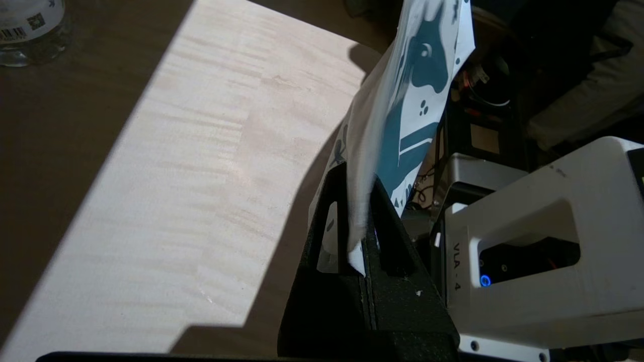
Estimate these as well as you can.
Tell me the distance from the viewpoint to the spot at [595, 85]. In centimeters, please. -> ~120.2 centimeters
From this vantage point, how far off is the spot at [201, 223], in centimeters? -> ~21.9 centimeters
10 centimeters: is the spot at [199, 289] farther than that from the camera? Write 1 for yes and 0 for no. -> 1
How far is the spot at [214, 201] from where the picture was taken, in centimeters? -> ~22.8 centimeters
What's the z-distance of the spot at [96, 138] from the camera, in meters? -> ~0.221 meters
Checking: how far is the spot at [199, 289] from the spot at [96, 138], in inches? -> ~5.0 inches
